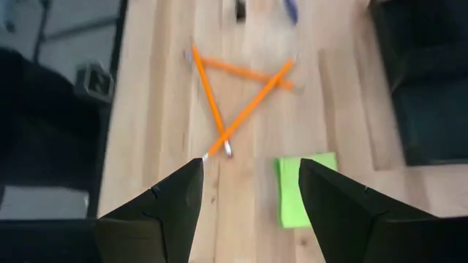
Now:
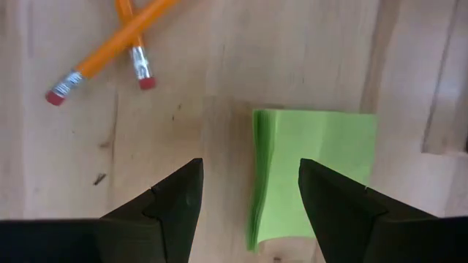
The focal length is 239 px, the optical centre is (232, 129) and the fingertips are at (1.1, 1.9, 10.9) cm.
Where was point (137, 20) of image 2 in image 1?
[225, 132]
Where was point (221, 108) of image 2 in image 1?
[260, 161]
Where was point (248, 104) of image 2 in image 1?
[272, 157]
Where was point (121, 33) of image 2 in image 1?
[220, 138]
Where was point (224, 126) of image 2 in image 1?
[263, 170]
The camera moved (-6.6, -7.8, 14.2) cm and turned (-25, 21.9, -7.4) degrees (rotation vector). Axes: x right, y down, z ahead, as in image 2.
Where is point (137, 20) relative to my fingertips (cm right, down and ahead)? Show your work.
In image 1: (225, 132)
Lens distortion: small, but the point shifts too little to triangulate reliably
Depth ≈ 10.7 cm
Right of the camera = (x − centre x) × depth ÷ focal length = (137 − 232) × 10.7 ÷ 239 = -4.3 cm
Down from the camera = (y − centre y) × depth ÷ focal length = (20 − 129) × 10.7 ÷ 239 = -4.9 cm
Offset = (right, down, depth) − fingertips = (-4.3, -4.9, 10.7) − (1.1, 1.9, 10.9) = (-5.4, -6.8, -0.2) cm
Between the fingers? no
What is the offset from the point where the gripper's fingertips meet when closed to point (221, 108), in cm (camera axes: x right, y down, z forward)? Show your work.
In image 1: (260, 161)
Lens distortion: small
Corrected for the turn = (260, 161) rotated by (25, -21.9, 7.4) degrees = (168, 50)
Disparity in y = 50 − 108 = -58 px
Pixels from centre = 50 − 129 = -79 px
Depth = (focal length × move down − pixels from centre × move ahead) ÷ disparity = (239 × (-7.8) − (-79) × 14.2) ÷ (-58) = (-1864.2 − (-1121.8)) ÷ (-58) = -742.4 ÷ (-58) = 12.8 cm
Right of the camera = (x − centre x) × depth ÷ focal length = (221 − 232) × 12.8 ÷ 239 = -0.6 cm
Down from the camera = (y − centre y) × depth ÷ focal length = (108 − 129) × 12.8 ÷ 239 = -1.1 cm
Offset = (right, down, depth) − fingertips = (-0.6, -1.1, 12.8) − (1.1, 1.9, 10.9) = (-1.7, -3.0, 1.9) cm
Between the fingers? no
